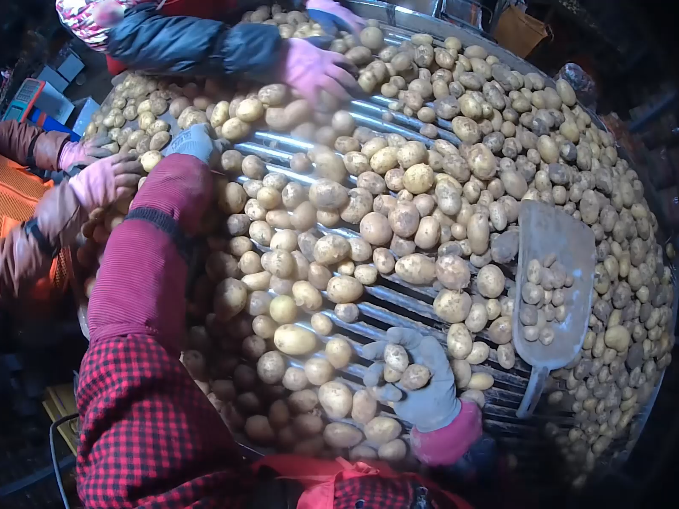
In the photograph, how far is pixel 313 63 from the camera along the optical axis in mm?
331

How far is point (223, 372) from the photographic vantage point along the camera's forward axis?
1.110 feet

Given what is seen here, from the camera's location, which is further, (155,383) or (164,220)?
(164,220)

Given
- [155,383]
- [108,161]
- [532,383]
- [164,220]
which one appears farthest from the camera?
[108,161]

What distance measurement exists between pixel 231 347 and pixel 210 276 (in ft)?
0.363

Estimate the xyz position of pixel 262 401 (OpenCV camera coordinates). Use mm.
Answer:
(-113, 225, 342)

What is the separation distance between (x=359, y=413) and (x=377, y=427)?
0.124ft

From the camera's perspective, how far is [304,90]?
36.0cm

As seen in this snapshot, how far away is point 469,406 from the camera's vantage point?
10.54 inches

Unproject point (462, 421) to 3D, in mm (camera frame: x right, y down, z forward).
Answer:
(161, 207, 252)

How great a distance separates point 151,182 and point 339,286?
272mm

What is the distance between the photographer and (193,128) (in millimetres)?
332

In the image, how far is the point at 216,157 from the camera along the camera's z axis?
354mm

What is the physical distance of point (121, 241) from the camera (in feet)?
0.608

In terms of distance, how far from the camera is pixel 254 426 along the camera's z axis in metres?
0.314

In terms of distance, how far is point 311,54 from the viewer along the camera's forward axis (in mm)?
326

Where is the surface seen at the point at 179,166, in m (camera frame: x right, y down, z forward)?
(-0.195, -0.110, 0.265)

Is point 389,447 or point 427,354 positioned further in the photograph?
point 389,447

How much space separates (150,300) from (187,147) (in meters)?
0.249

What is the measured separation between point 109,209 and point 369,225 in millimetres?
510

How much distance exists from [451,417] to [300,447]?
8.36 inches

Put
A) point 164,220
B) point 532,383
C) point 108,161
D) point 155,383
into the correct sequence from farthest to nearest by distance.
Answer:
point 108,161 → point 532,383 → point 164,220 → point 155,383
